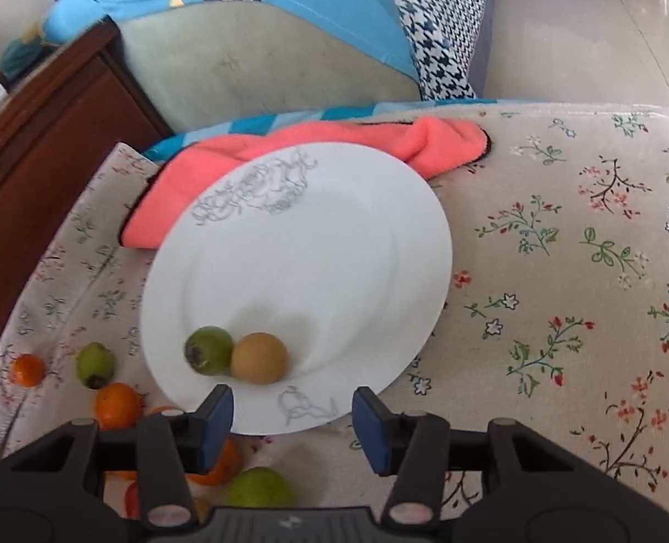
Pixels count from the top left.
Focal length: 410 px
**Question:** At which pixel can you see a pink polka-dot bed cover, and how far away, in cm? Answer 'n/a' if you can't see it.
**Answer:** n/a

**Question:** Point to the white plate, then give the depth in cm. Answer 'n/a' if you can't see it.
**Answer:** <323, 270>, 24.7 cm

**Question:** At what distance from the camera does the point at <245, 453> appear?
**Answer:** 19.9 cm

